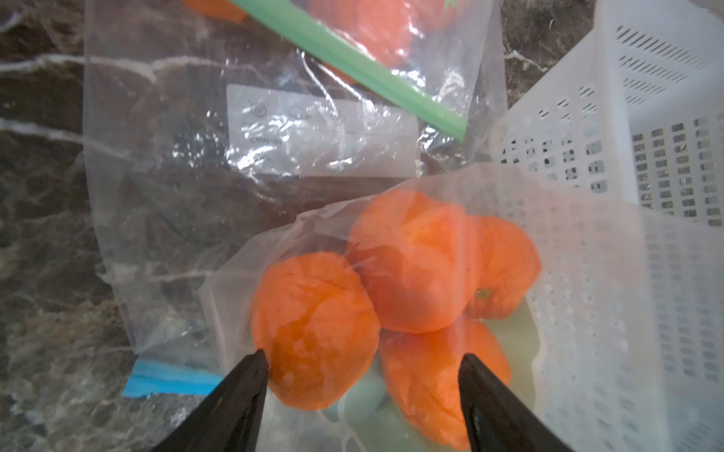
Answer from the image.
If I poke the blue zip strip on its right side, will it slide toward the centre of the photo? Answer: no
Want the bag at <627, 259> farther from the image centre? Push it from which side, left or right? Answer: left
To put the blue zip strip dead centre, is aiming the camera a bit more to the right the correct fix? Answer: no
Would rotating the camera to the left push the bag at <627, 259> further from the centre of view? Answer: yes
